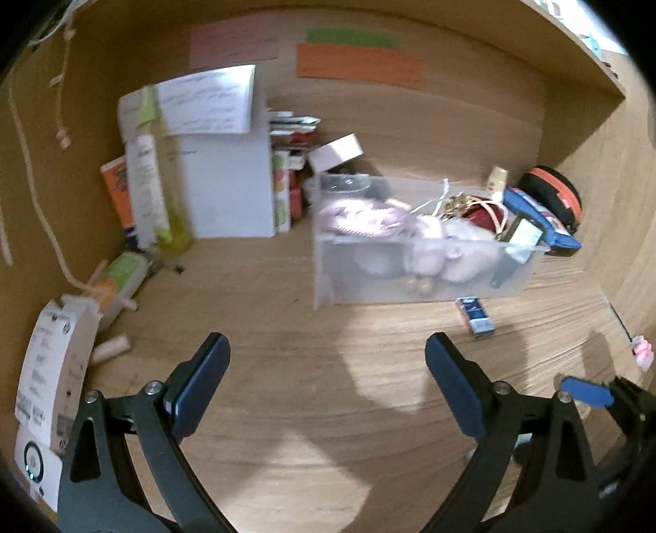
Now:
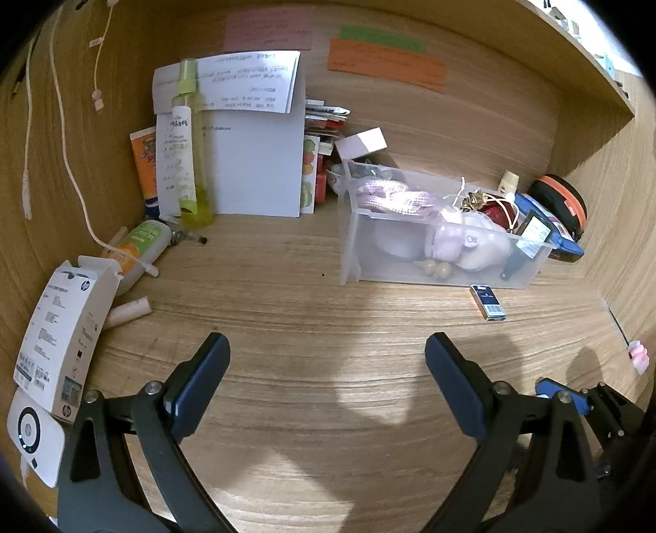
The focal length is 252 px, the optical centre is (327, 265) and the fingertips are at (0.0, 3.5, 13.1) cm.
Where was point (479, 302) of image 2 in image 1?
[465, 317]
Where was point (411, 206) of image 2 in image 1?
[378, 226]
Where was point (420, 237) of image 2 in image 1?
[397, 254]
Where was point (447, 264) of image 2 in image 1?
[430, 278]
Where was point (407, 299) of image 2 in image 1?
[386, 322]
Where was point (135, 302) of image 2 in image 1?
[115, 339]
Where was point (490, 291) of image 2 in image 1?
[477, 303]
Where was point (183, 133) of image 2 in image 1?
[149, 162]
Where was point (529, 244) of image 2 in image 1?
[519, 249]
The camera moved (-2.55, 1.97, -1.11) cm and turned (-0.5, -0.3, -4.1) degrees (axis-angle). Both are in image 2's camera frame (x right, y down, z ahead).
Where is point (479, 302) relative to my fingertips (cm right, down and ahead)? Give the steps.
In image 1: (465, 317)
Lens distortion: too large to triangulate
Depth by eye ≈ 22.6 cm
Right of the camera ≈ 15.7 cm
Down from the camera ≈ 3.9 cm
Offset = (right, down, depth) - fingertips = (15.7, 3.9, 22.6) - (0.0, 3.5, 13.1) = (15.7, 0.4, 9.5) cm
Between the fingers? no
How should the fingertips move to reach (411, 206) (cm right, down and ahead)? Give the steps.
In image 1: (378, 226)
Lens distortion: too large to triangulate
Depth by eye ≈ 18.8 cm
Right of the camera ≈ 6.6 cm
Down from the camera ≈ -4.7 cm
Offset = (right, down, depth) - fingertips = (6.6, -4.7, 18.8) - (0.0, 3.5, 13.1) = (6.6, -8.2, 5.7) cm
Between the fingers? no
